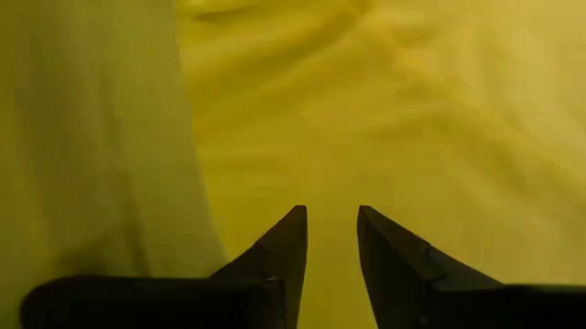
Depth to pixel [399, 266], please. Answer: It's 6.8cm away.
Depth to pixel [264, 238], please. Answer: It's 7.7cm away.
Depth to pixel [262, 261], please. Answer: It's 6.4cm away.
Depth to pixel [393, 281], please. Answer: It's 7.2cm away.
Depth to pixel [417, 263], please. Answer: It's 6.4cm away.
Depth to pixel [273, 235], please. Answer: It's 7.8cm away.
